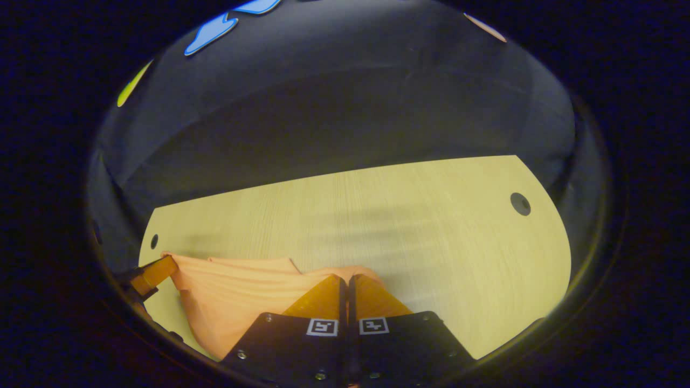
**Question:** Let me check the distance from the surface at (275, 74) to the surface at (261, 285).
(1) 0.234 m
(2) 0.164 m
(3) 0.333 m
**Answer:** 3

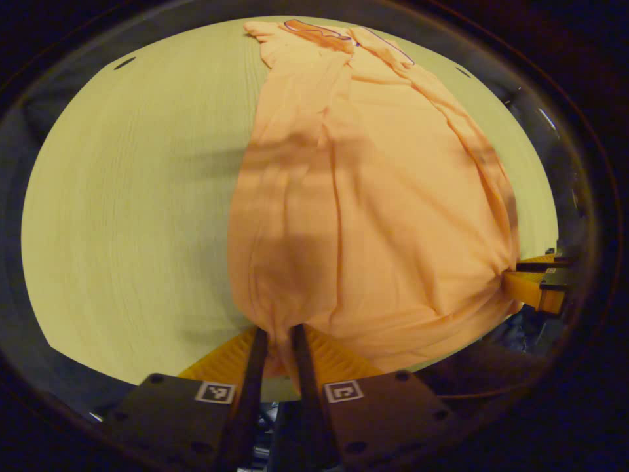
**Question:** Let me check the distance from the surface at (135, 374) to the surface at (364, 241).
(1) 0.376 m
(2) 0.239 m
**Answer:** 2

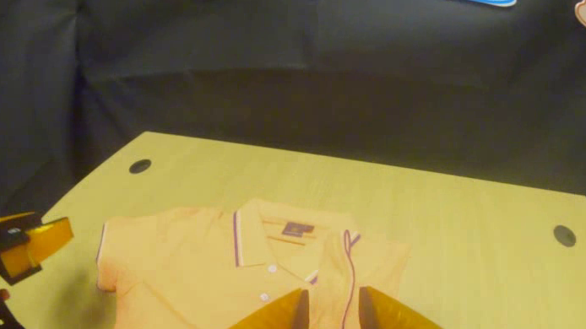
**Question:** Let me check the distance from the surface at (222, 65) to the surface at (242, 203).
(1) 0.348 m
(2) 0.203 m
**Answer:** 1

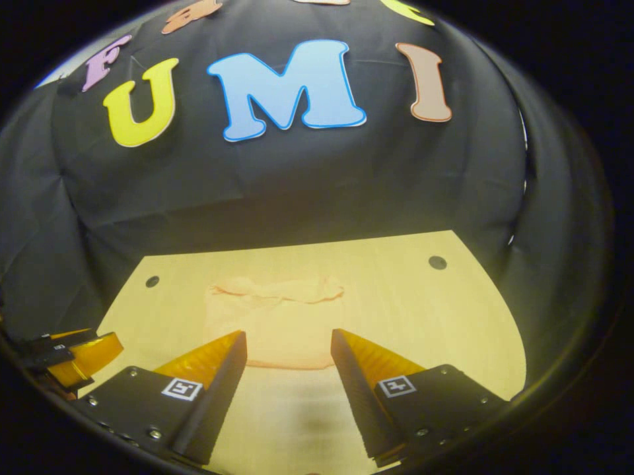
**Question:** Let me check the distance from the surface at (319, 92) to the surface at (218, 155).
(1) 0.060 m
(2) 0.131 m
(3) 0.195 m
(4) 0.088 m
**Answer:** 3

